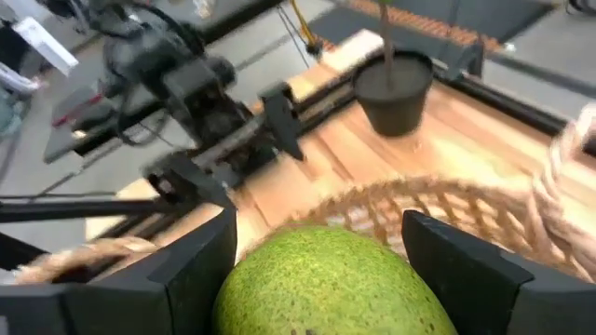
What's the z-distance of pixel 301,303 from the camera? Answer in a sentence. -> Along the camera's viewing axis, pixel 301,303 is 73 millimeters out.
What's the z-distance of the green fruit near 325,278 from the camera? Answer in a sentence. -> Along the camera's viewing axis, the green fruit near 325,278 is 78 millimeters out.
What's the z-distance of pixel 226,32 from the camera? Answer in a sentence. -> Along the camera's viewing axis, pixel 226,32 is 727 millimeters out.
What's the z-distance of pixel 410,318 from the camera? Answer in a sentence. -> Along the camera's viewing axis, pixel 410,318 is 71 millimeters out.
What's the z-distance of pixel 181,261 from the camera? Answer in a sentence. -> Along the camera's viewing axis, pixel 181,261 is 67 millimeters out.
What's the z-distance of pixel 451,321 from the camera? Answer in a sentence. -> Along the camera's viewing axis, pixel 451,321 is 74 millimeters out.
